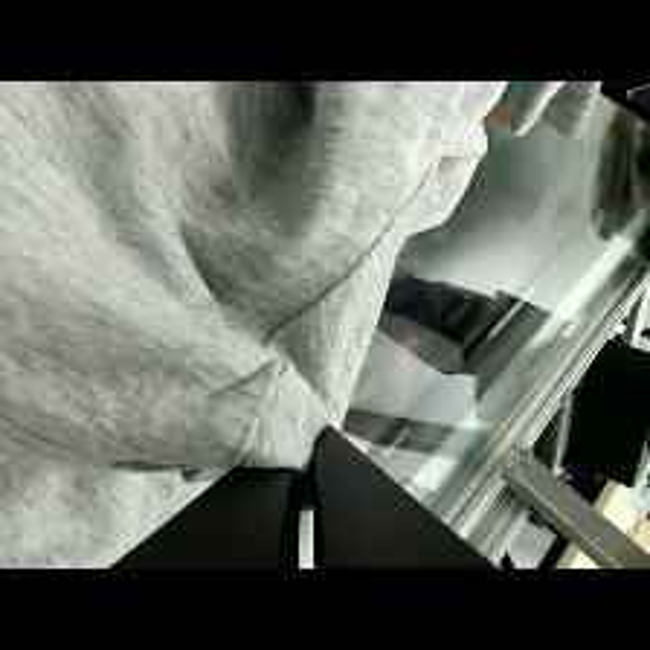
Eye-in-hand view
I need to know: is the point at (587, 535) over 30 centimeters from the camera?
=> Yes.
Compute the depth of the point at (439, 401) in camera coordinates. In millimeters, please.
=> Roughly 506 millimeters.
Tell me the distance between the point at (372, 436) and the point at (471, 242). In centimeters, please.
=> Roughly 14.0 centimeters.
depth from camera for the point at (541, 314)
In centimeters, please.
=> Roughly 59.2 centimeters.
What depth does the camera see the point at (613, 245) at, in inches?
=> Roughly 26.6 inches.
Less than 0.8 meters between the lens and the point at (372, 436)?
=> Yes.
